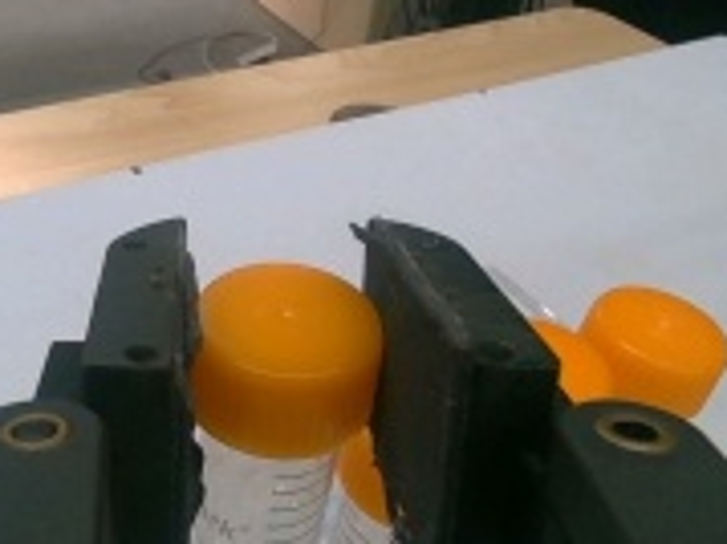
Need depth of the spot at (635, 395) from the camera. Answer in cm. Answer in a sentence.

The estimated depth of the spot at (635, 395) from the camera is 14.4cm.

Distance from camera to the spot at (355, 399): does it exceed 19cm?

No

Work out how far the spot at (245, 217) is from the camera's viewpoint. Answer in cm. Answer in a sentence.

The range from the camera to the spot at (245, 217) is 35.9cm.

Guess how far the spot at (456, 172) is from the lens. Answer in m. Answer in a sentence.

The spot at (456, 172) sits 0.415m from the camera.

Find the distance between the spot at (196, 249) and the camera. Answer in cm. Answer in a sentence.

Seen from the camera, the spot at (196, 249) lies at a depth of 33.7cm.

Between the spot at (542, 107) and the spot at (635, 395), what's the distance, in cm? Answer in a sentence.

Measured in 3D, the distance from the spot at (542, 107) to the spot at (635, 395) is 35.4cm.

